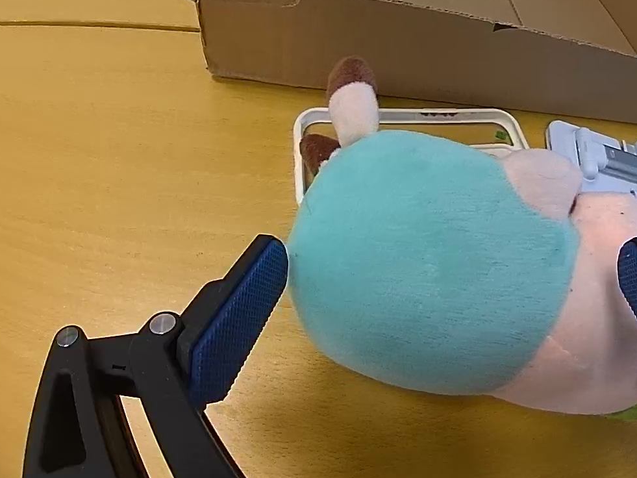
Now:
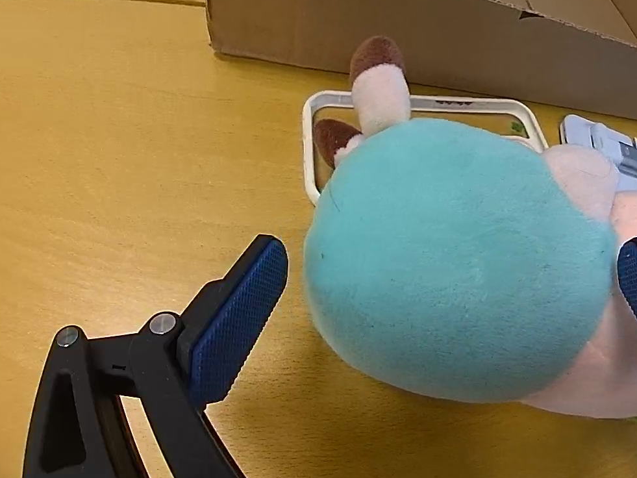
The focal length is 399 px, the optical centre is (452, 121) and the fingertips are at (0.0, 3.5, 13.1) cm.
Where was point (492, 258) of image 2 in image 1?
[444, 254]
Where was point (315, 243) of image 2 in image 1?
[292, 245]
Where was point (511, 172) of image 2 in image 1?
[464, 176]
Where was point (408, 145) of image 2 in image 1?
[373, 155]
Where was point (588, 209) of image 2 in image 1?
[542, 209]
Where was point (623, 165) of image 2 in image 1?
[608, 167]
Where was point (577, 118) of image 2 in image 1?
[563, 124]
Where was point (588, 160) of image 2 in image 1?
[546, 163]
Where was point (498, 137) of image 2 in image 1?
[459, 145]
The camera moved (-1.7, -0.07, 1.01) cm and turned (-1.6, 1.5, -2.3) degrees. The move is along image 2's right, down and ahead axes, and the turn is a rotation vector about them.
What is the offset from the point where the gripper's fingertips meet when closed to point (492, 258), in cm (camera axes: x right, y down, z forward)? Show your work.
Match in image 1: (444, 254)
Lens distortion: small
Without the rotation = (444, 254) rotated by (1.6, -1.5, 2.3) degrees = (429, 241)
Shift in x = 429 − 492 = -63 px
Pixels from centre = 429 − 452 = -23 px
Depth = (focal length × move right − pixels from centre × move ahead) ÷ shift = (399 × (-1.7) − (-23) × 1.01) ÷ (-63) = (-678.3 − (-23.23)) ÷ (-63) = -655.07 ÷ (-63) = 10.4 cm
Right of the camera = (x − centre x) × depth ÷ focal length = (492 − 452) × 10.4 ÷ 399 = 1.0 cm
Down from the camera = (y − centre y) × depth ÷ focal length = (258 − 121) × 10.4 ÷ 399 = 3.6 cm
Offset = (right, down, depth) − fingertips = (1.0, 3.6, 10.4) − (0.0, 3.5, 13.1) = (1.0, 0.1, -2.7) cm
Between the fingers? maybe
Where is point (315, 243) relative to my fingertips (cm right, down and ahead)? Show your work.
Match in image 1: (292, 245)
Lens distortion: too large to triangulate
Depth ≈ 11.2 cm
Right of the camera ≈ -4.2 cm
Down from the camera ≈ 3.7 cm
Offset = (right, down, depth) − fingertips = (-4.2, 3.7, 11.2) − (0.0, 3.5, 13.1) = (-4.2, 0.2, -1.9) cm
Between the fingers? maybe
